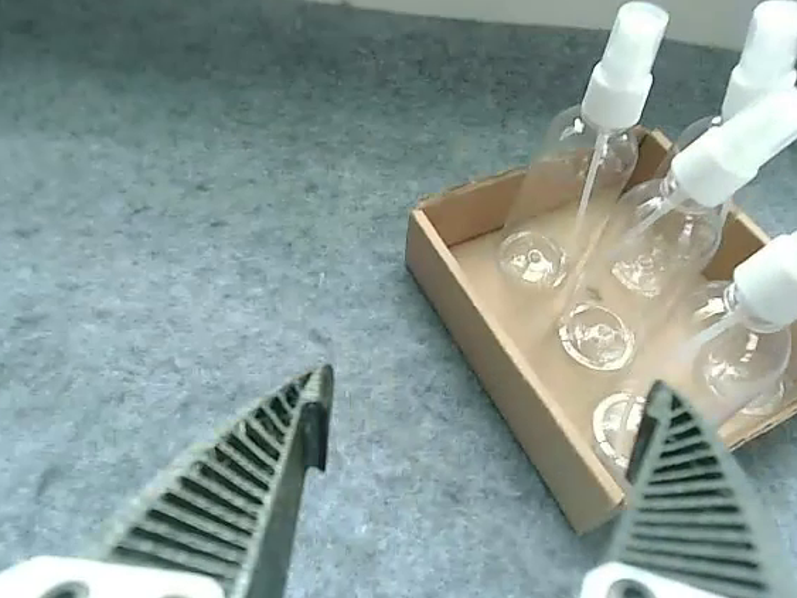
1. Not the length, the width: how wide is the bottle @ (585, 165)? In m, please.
Approximately 0.038 m
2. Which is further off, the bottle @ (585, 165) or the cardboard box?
The cardboard box
